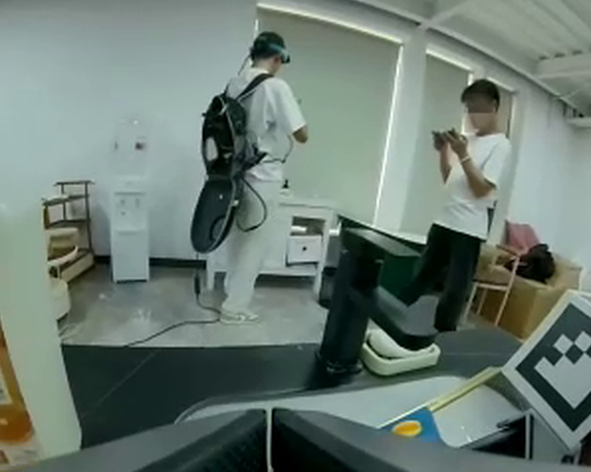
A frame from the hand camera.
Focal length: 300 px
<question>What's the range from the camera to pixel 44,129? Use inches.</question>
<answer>86.3 inches, roughly.</answer>
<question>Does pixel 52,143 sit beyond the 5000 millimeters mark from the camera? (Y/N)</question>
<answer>N.</answer>
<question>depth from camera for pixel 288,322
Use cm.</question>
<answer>Looks like 212.6 centimeters.</answer>
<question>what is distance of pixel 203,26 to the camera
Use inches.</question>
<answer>Estimated at 96.4 inches.</answer>
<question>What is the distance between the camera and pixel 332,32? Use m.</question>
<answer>Estimated at 2.845 meters.</answer>
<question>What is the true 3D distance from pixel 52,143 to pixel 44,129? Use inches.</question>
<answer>About 6.3 inches apart.</answer>
